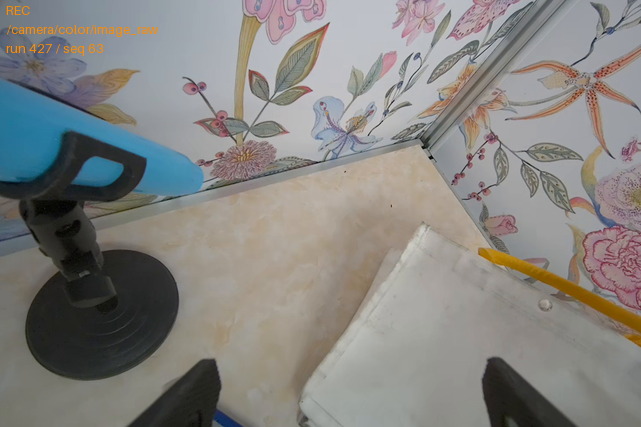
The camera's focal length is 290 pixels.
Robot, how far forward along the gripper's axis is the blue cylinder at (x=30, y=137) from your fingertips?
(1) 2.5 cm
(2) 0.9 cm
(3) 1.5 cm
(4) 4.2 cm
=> (4) 4.2 cm
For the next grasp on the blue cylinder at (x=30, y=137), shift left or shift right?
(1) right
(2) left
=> (2) left
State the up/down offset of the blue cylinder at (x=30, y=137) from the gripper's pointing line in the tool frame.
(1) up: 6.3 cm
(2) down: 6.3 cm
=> (1) up: 6.3 cm
